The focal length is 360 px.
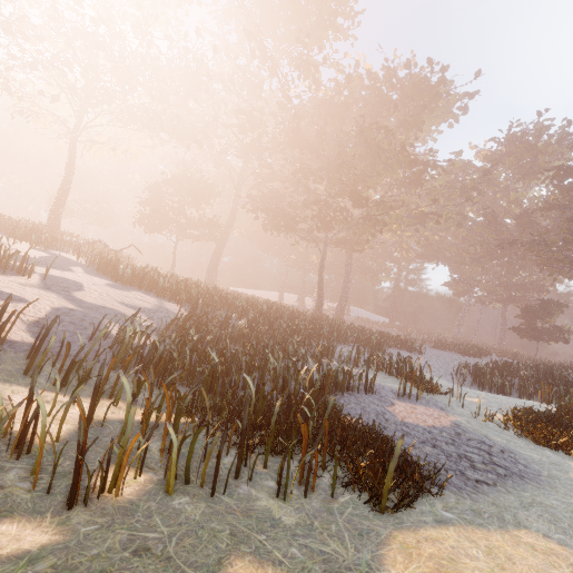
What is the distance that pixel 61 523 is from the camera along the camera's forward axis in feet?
11.6

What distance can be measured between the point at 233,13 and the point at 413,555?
5032 cm

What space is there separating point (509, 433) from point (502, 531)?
6.03 meters

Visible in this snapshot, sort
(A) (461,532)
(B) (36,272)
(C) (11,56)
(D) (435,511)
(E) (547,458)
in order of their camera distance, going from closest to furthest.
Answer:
(A) (461,532) < (D) (435,511) < (E) (547,458) < (B) (36,272) < (C) (11,56)

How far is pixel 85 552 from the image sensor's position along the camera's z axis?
3.26 metres

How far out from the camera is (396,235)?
5557 centimetres

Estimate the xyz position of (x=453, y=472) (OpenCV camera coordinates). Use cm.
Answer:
(308, 344, 662)

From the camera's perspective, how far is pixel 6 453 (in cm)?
437

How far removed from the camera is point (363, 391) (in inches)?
493

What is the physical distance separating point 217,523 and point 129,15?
35.2 m

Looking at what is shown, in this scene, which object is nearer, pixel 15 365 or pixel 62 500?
pixel 62 500

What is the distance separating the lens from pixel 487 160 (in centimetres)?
5372

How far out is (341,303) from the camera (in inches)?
1915

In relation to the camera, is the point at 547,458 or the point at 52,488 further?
the point at 547,458

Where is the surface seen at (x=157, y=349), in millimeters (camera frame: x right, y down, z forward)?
(-3415, 1679, 9246)

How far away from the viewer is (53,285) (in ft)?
43.7

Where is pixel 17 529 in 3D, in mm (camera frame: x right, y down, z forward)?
(-2633, 2371, 3341)

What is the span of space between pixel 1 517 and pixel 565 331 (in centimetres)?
5158

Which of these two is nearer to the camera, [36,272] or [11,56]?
[36,272]

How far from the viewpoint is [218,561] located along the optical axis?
3.46 meters

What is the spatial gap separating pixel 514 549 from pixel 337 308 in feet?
146

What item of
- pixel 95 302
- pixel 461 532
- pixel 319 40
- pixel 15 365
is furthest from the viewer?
pixel 319 40

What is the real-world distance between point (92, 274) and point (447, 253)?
59823 millimetres
